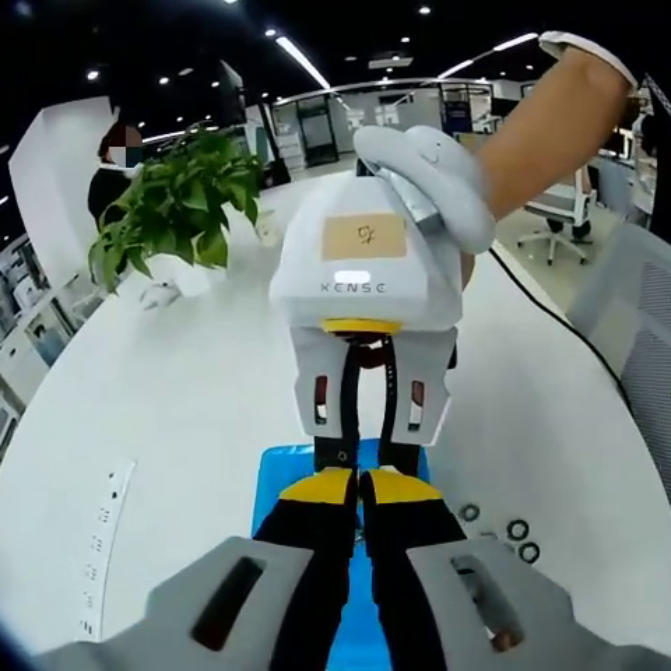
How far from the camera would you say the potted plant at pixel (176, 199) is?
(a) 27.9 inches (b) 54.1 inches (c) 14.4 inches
c
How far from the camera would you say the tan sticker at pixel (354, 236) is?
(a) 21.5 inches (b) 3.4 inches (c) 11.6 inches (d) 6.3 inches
b
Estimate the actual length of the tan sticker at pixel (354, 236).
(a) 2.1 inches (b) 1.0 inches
b
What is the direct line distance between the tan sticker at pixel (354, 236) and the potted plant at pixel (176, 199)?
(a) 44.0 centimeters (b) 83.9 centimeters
a
